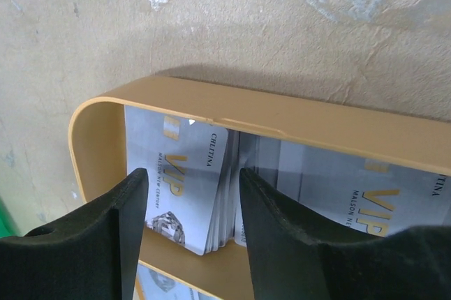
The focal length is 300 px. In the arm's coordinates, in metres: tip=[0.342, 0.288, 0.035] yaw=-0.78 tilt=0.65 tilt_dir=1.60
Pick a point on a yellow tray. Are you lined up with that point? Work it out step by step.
Yellow tray: pixel (433, 146)
Spot straight below the gripper: (193, 174)
Offset right in the picture ≈ 0.087 m
Offset up in the picture ≈ 0.038 m
Picture right, in the arm's axes = (cos(yaw), sin(yaw)) = (cos(-0.78), sin(-0.78)) = (0.711, -0.703)
Picture up, in the arm's axes = (-sin(yaw), cos(yaw)) = (0.703, 0.711)
Move = offset right · picture right + offset up · picture up = 0.087 · (0.711, -0.703) + 0.038 · (0.703, 0.711) = (0.089, -0.034) m
Target = tip + move = (0.342, 0.288) + (0.089, -0.034) = (0.431, 0.254) m
Distance to move = √(0.089² + (-0.034)²) = 0.095 m
Lined up (within 0.02 m)? 0.095 ≥ 0.02, so no
